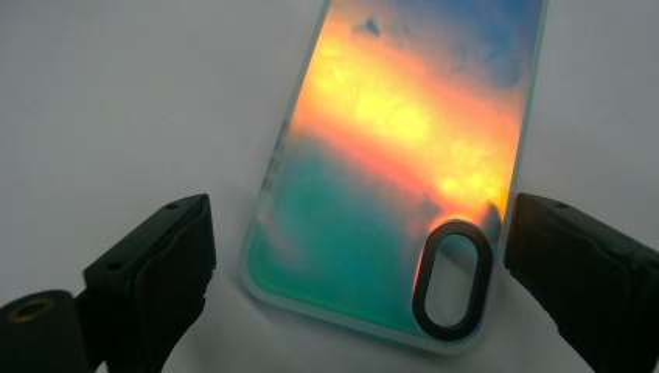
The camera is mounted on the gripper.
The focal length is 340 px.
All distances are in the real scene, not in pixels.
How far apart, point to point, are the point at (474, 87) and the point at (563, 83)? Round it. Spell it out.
three centimetres

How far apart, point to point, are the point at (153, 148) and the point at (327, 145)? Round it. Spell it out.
six centimetres

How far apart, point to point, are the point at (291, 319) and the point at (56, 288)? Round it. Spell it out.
eight centimetres

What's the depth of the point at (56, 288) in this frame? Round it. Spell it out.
eleven centimetres

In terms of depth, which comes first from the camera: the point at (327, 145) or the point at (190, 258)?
the point at (190, 258)

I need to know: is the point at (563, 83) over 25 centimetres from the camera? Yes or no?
no

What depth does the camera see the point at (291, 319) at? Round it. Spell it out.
ten centimetres

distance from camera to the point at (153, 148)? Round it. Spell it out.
twelve centimetres

